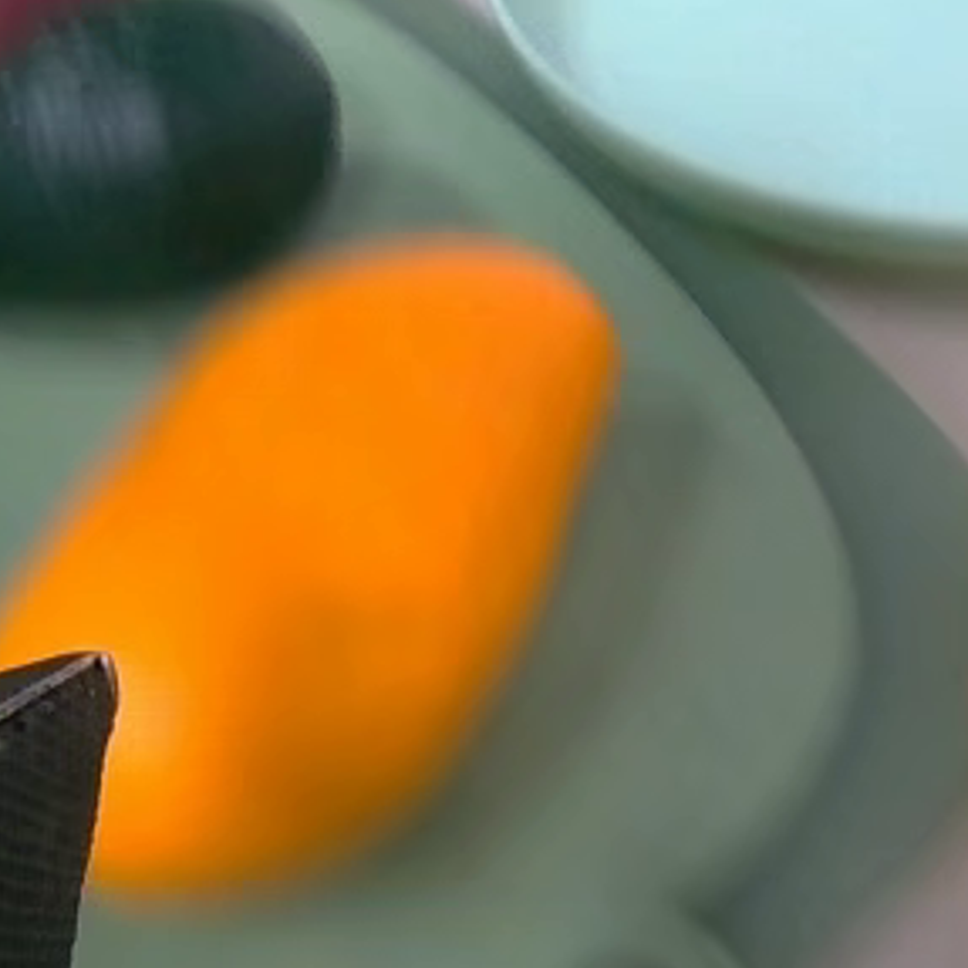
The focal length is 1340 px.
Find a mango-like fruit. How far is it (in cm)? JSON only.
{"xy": [311, 558], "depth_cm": 16.2}
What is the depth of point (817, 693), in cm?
19.9
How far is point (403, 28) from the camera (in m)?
0.304
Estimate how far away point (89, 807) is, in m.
0.096
